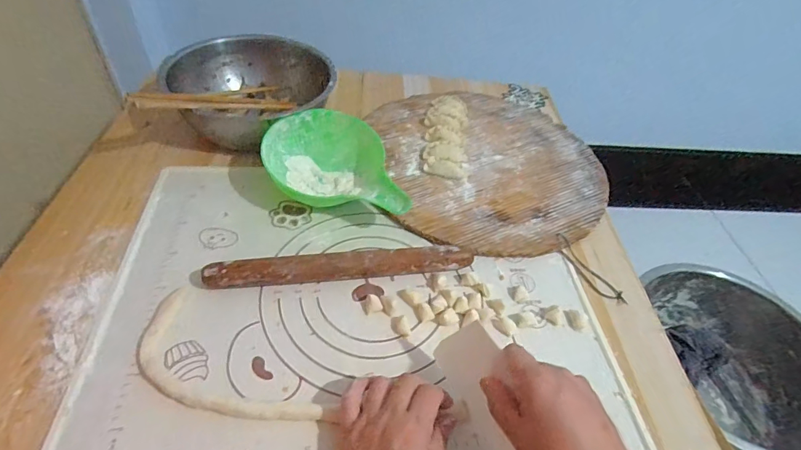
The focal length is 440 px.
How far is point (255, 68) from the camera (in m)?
0.561
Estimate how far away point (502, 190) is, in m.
0.621
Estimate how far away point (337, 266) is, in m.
0.450
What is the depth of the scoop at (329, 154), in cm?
54.4
